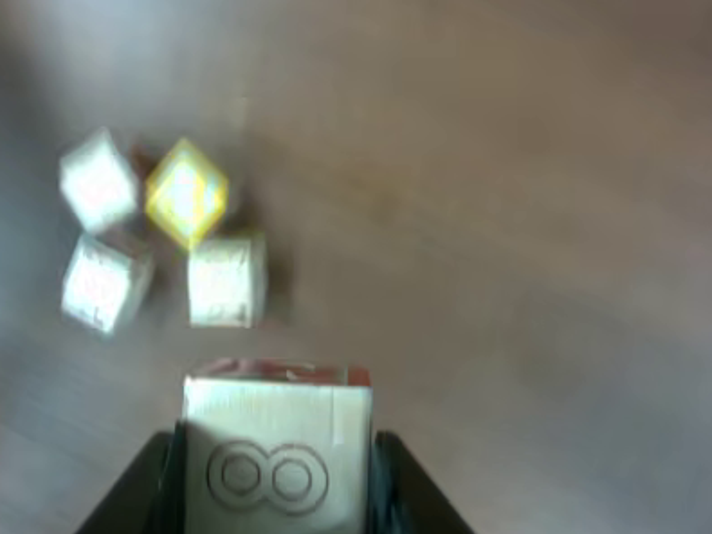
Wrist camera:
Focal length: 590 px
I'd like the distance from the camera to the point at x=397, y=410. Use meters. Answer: Approximately 0.302m
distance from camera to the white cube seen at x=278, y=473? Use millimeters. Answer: Approximately 88mm
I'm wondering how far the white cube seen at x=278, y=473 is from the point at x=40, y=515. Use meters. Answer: Approximately 0.330m
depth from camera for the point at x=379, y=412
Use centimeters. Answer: Approximately 30.3cm
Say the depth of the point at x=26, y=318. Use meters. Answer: Approximately 0.307m
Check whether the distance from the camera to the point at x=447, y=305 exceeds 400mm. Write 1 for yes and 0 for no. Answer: 0
